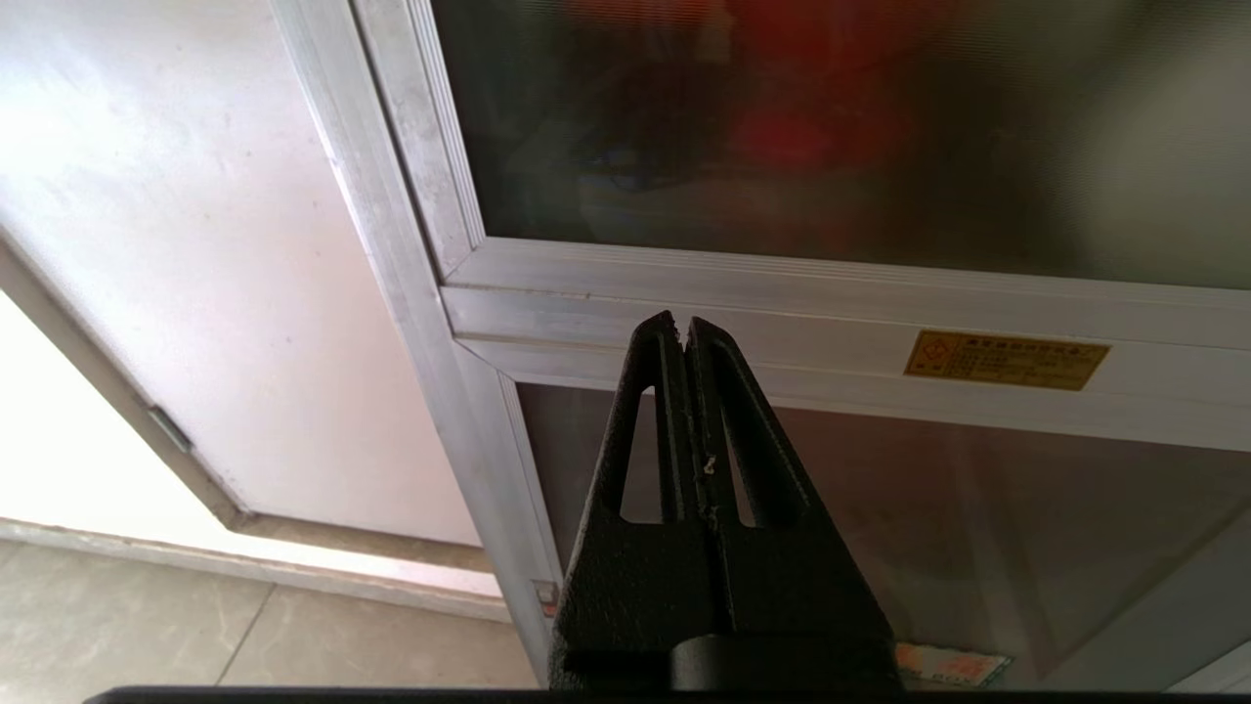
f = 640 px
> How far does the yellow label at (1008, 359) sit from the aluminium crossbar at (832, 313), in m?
Estimated: 0.095 meters.
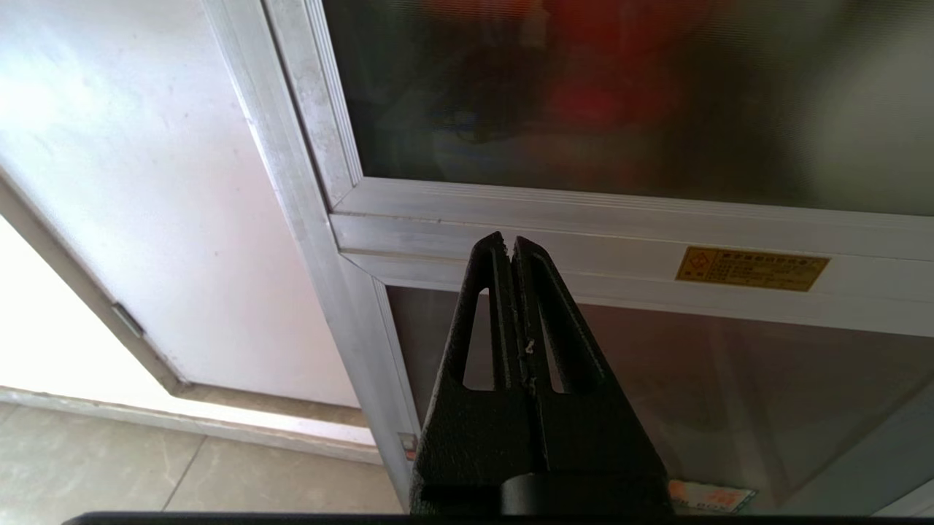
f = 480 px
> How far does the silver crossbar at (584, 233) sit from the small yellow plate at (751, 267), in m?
Estimated: 0.118 meters.
